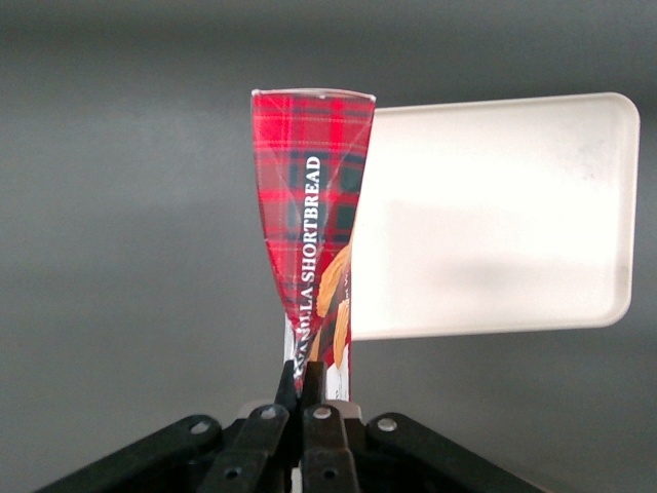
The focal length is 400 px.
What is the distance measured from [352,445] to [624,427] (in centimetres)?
55.6

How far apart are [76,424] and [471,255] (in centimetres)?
55.7

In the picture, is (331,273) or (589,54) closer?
(331,273)

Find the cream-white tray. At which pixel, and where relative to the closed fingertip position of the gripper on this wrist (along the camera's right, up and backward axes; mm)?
[494, 204], offset (201, 107, -297)

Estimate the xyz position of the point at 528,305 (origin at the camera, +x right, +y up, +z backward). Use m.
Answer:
(0.236, -0.065, -0.477)

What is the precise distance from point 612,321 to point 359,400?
32.2cm

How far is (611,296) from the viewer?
1.548 feet

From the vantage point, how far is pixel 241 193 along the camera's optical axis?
47.1 centimetres

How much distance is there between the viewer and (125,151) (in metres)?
0.469

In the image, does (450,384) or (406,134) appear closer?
(406,134)

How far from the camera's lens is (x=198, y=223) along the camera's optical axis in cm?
47.9

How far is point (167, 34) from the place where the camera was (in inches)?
17.62

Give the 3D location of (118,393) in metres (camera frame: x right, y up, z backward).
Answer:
(-0.279, -0.186, -0.518)

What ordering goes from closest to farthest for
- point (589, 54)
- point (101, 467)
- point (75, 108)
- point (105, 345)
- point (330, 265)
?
1. point (101, 467)
2. point (330, 265)
3. point (589, 54)
4. point (75, 108)
5. point (105, 345)

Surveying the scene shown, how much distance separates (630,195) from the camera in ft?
1.491

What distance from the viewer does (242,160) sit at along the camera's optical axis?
465 millimetres

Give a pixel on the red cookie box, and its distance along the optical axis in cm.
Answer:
(307, 204), 13.3 cm

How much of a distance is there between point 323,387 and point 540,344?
0.437m

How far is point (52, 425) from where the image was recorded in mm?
528
